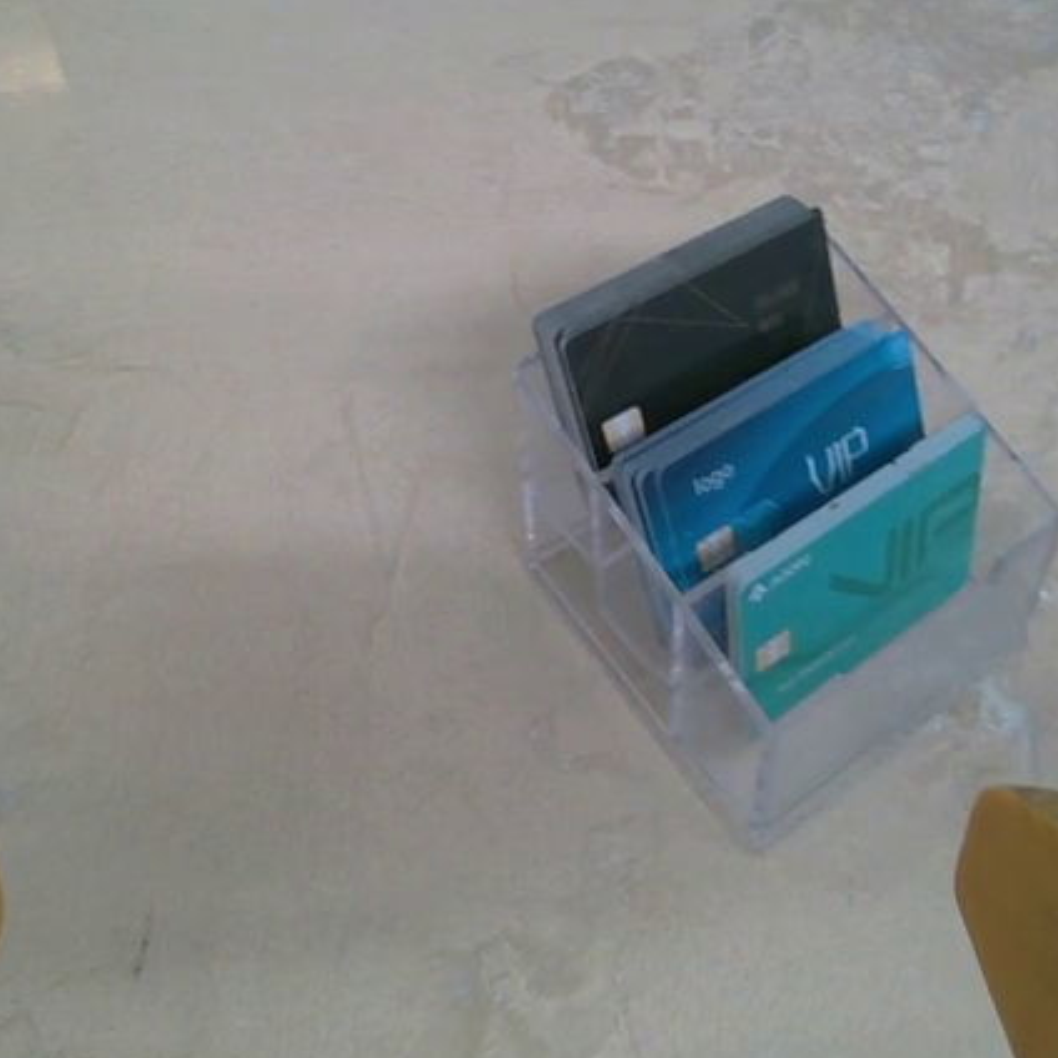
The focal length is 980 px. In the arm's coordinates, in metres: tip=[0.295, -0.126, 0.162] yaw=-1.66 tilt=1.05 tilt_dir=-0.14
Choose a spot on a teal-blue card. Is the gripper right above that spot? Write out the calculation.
Teal-blue card: at (827, 592)
Where the gripper would land: (412, 1010)
Gap right in the picture ≈ 0.096 m
Gap up in the picture ≈ 0.086 m
Picture right, in the arm's axes = (cos(yaw), sin(yaw)) = (cos(-1.66), sin(-1.66)) = (-0.089, -0.996)
Picture up, in the arm's axes = (-sin(yaw), cos(yaw)) = (0.996, -0.089)
Move = gap right * picture right + gap up * picture up = 0.096 * (-0.089, -0.996) + 0.086 * (0.996, -0.089) = (0.077, -0.103) m
Target = tip + move = (0.295, -0.126) + (0.077, -0.103) = (0.372, -0.229) m
Distance to move = sqrt(0.077^2 + (-0.103)^2) = 0.129 m
Lined up (within 0.02 m)? 0.129 >= 0.02, so no
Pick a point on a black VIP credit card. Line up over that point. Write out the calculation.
Black VIP credit card: at (645, 348)
Where the gripper would land: (412, 1010)
Gap right in the picture ≈ 0.049 m
Gap up in the picture ≈ 0.135 m
Picture right, in the arm's axes = (cos(yaw), sin(yaw)) = (cos(-1.66), sin(-1.66)) = (-0.089, -0.996)
Picture up, in the arm's axes = (-sin(yaw), cos(yaw)) = (0.996, -0.089)
Move = gap right * picture right + gap up * picture up = 0.049 * (-0.089, -0.996) + 0.135 * (0.996, -0.089) = (0.130, -0.061) m
Target = tip + move = (0.295, -0.126) + (0.130, -0.061) = (0.425, -0.187) m
Distance to move = sqrt(0.130^2 + (-0.061)^2) = 0.144 m
Lined up before moving (within 0.02 m)? 0.144 >= 0.02, so no
